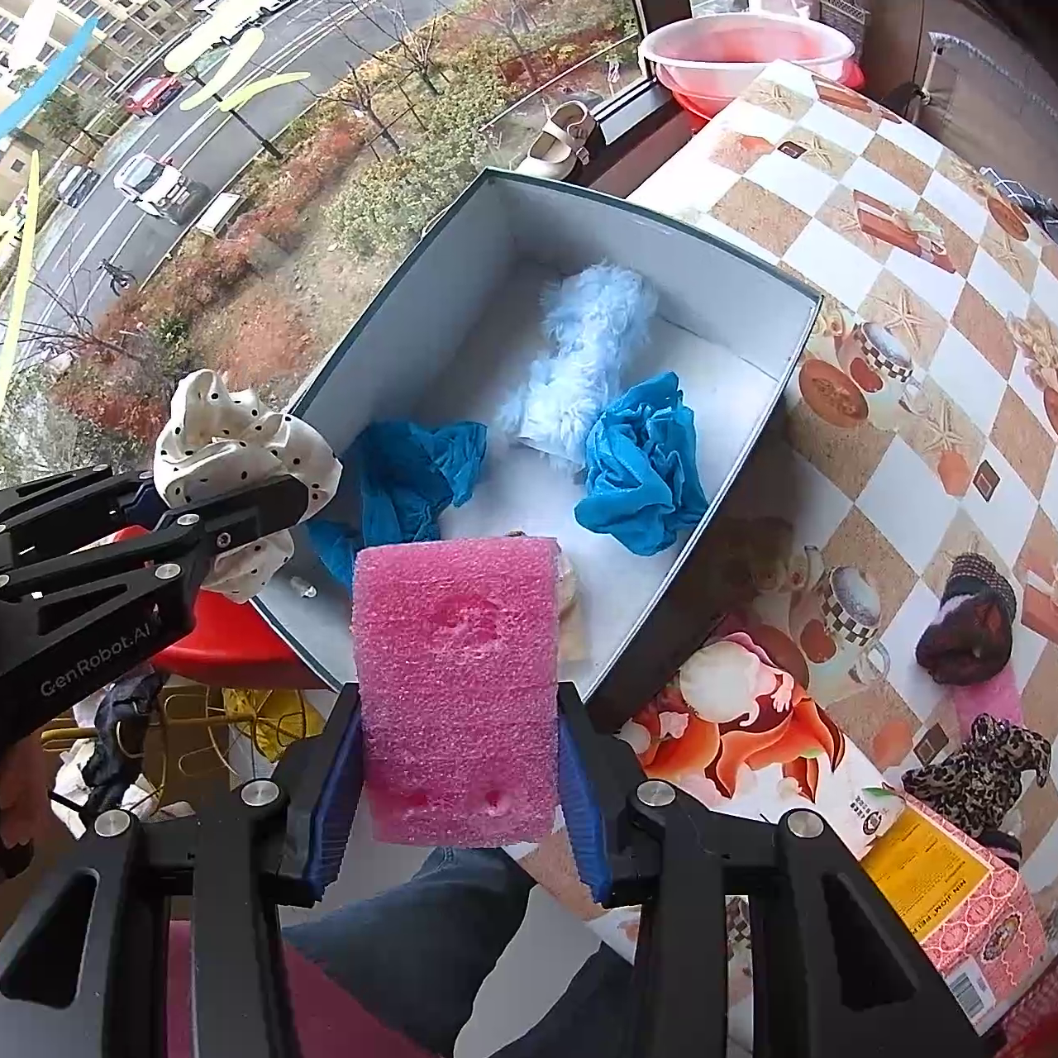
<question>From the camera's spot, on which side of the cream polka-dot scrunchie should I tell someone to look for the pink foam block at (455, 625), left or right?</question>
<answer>right</answer>
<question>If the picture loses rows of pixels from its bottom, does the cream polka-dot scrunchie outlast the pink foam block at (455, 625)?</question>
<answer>yes</answer>
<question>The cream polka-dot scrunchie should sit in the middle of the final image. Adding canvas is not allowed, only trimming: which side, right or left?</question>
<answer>right</answer>
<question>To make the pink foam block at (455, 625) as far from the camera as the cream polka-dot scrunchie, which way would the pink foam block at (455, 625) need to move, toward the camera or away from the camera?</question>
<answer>away from the camera</answer>
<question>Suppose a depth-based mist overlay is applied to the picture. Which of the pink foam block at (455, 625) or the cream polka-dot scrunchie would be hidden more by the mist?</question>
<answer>the cream polka-dot scrunchie</answer>
